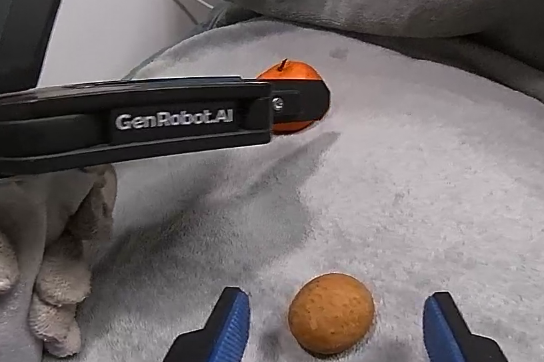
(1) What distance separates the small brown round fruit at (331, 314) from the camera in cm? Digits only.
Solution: 12.8
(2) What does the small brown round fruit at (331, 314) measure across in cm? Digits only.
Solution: 2.9
